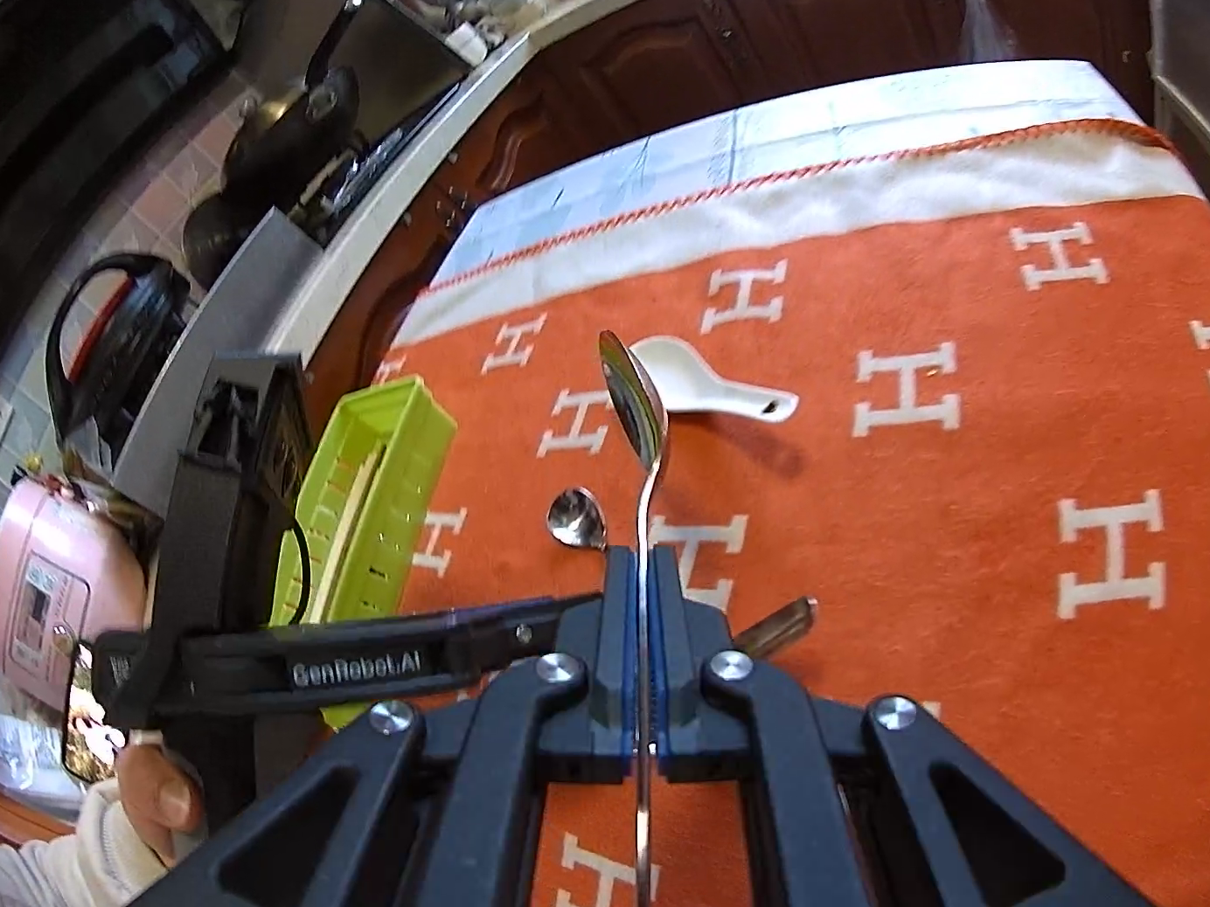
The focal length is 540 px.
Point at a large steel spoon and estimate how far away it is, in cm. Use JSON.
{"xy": [638, 407], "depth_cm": 15.5}
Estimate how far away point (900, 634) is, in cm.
16.2
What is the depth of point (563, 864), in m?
0.167
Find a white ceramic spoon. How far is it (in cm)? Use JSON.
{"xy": [687, 384], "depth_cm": 26.4}
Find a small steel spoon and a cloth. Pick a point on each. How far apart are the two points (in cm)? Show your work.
Small steel spoon: at (575, 518), depth: about 25.4 cm
Cloth: at (1041, 490), depth: about 15.8 cm
Gap in the image plane: about 18.2 cm
Depth gap = 25.4 - 15.8 = 9.6 cm
Total distance = sqrt(gap in the image plane^2 + depth gap^2) = sqrt(18.2^2 + 9.6^2) = 20.6 cm
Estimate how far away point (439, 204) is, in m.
0.633
